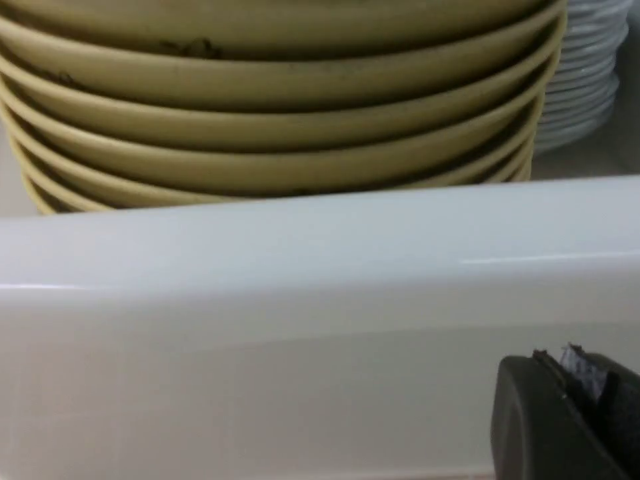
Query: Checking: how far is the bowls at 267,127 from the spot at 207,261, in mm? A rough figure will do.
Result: 47
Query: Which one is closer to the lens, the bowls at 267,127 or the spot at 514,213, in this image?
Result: spot at 514,213
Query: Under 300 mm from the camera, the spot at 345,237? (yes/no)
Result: Yes
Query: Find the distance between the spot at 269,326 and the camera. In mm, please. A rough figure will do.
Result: 132
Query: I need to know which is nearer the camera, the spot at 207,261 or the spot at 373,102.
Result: spot at 207,261
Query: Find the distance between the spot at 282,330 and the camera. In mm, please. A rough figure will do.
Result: 133
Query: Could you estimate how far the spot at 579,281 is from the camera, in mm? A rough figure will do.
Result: 126
